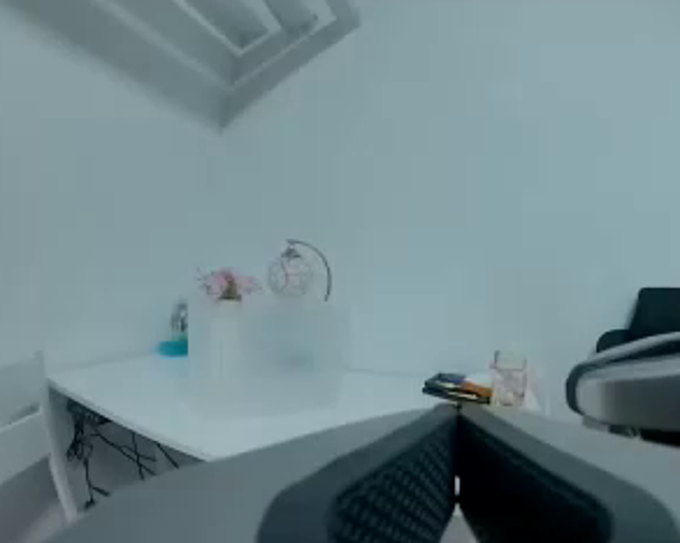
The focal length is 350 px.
(1) Let me know the depth of pixel <268, 244>. Tell me briefly.
Solution: The camera sees pixel <268, 244> at a depth of 1.28 meters.
(2) Compute the depth of pixel <588, 165> in camera coordinates. Tell me briefly.
Solution: Pixel <588, 165> has a depth from the camera of 0.86 meters.
(3) Which is nearest the camera out of pixel <518, 316> and pixel <165, 265>? Tell me briefly.
Solution: Looking at pixel <518, 316> and pixel <165, 265>, the camera sits closer to pixel <518, 316>.
